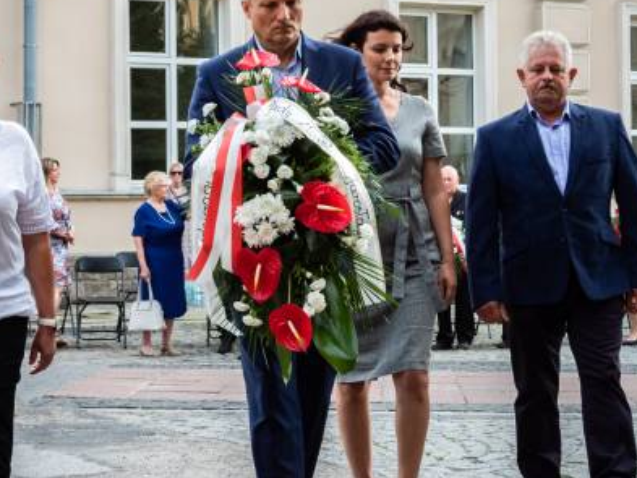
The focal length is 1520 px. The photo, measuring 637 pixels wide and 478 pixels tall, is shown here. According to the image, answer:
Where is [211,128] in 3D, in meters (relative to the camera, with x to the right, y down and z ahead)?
(-0.34, -0.35, 4.87)

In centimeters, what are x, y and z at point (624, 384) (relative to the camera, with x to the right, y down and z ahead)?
(212, 101, 1062)

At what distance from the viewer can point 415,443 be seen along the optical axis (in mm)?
5754

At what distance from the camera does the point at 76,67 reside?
1716 centimetres

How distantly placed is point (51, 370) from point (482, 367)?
3.39 metres

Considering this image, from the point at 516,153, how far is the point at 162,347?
7.91m

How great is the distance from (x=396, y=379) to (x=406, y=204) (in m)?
0.66

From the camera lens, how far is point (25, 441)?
7.88 m

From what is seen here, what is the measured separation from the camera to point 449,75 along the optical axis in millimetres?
19663

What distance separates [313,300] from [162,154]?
43.9 feet

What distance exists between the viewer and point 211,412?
9.13m

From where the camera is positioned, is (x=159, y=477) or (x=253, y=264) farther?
(x=159, y=477)

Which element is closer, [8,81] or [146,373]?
[146,373]

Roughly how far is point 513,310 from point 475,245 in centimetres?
30

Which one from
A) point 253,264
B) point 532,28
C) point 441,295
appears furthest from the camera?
point 532,28

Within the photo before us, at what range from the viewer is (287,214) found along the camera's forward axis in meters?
4.55

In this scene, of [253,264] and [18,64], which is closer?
[253,264]

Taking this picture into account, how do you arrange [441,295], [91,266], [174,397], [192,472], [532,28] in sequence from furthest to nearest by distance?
[532,28] > [91,266] > [174,397] > [192,472] > [441,295]

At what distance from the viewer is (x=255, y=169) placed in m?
4.61

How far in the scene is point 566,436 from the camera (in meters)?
8.18

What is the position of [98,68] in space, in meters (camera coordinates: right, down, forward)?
(-2.51, -1.94, 17.29)

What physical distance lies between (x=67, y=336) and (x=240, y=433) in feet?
22.8

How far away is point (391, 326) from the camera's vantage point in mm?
5720
